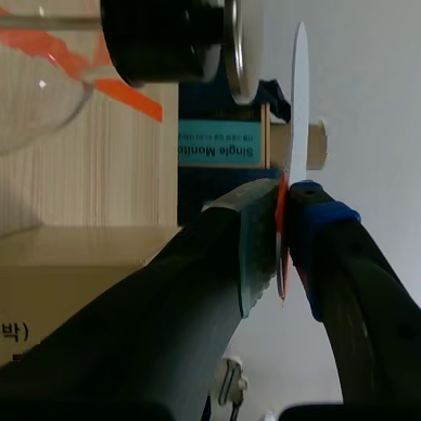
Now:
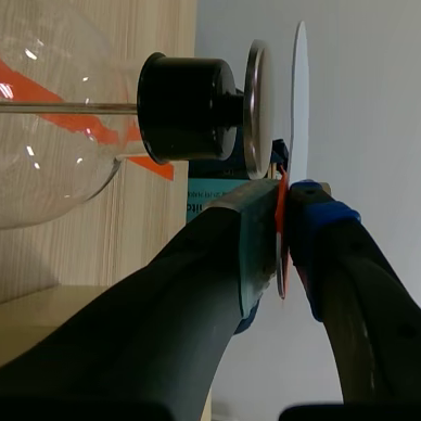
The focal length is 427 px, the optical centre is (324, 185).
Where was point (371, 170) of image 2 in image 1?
[367, 113]
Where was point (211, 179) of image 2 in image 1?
[202, 120]
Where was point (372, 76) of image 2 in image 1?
[370, 12]
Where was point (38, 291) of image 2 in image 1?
[21, 231]
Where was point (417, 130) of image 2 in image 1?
[415, 71]
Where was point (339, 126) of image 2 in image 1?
[334, 66]
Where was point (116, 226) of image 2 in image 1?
[102, 166]
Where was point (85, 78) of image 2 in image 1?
out of view
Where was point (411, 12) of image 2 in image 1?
out of view
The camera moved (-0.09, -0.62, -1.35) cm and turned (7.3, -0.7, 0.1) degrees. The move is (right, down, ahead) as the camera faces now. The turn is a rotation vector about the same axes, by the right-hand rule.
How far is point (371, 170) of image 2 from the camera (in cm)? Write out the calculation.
Match in image 1: (367, 113)
Lens distortion: small
Without the rotation = (367, 113) rotated by (-7.3, 0.7, -0.1) degrees = (372, 168)
Parallax in y = 168 - 170 = -2 px, too small to triangulate
Depth ~ 115.8 cm
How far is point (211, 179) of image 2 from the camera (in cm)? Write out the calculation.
Match in image 1: (202, 120)
Lens distortion: small
Without the rotation = (202, 120) rotated by (-7.3, 0.7, -0.1) degrees = (209, 175)
Parallax in y = 175 - 179 = -4 px, too small to triangulate
Depth ~ 64.7 cm
